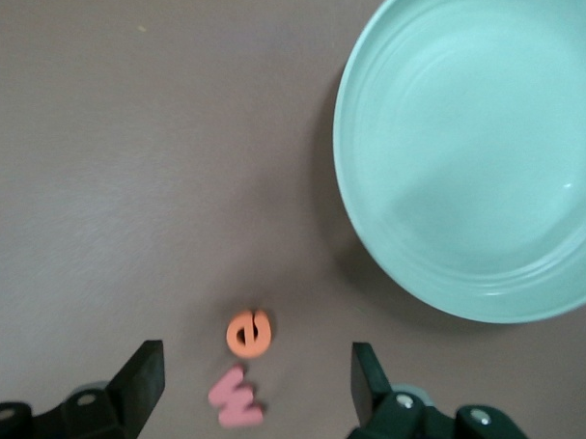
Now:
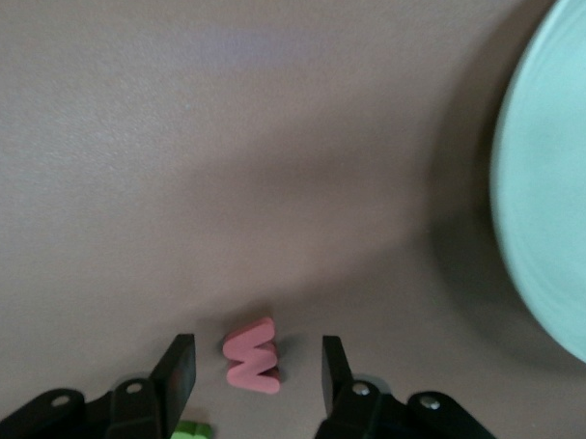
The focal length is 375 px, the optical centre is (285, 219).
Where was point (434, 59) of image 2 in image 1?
[289, 139]
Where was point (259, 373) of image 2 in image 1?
[243, 411]
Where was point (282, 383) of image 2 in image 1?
[265, 413]
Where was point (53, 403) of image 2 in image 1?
on the gripper
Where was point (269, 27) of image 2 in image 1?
[165, 158]
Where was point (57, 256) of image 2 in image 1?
[65, 367]
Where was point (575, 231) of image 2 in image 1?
[442, 223]
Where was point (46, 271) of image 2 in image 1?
[60, 382]
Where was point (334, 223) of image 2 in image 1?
[260, 277]
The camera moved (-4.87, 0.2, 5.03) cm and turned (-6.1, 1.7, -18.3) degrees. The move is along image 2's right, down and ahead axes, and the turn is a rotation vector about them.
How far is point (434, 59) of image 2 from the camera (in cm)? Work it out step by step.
In image 1: (289, 139)
Lens distortion: small
With the camera's turn undone = (289, 139) rotated by (6.1, -1.7, 18.3) degrees = (310, 101)
Disparity in x = 310 - 434 = -124 px
Pixels from centre = 310 - 285 = 25 px
Depth = (focal length × move right - pixels from centre × move ahead) / disparity = (375 × (-4.87) - 25 × 5.03) / (-124) = (-1826.25 - 125.75) / (-124) = -1952 / (-124) = 15.7 cm
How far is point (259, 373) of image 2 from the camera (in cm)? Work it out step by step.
In image 1: (243, 411)
Lens distortion: small
With the camera's turn undone = (243, 411) rotated by (6.1, -1.7, 18.3) degrees = (184, 341)
Disparity in x = 184 - 259 = -75 px
Pixels from centre = 184 - 285 = -101 px
Depth = (focal length × move right - pixels from centre × move ahead) / disparity = (375 × (-4.87) - (-101) × 5.03) / (-75) = (-1826.25 - (-508.03)) / (-75) = -1318.22 / (-75) = 17.6 cm
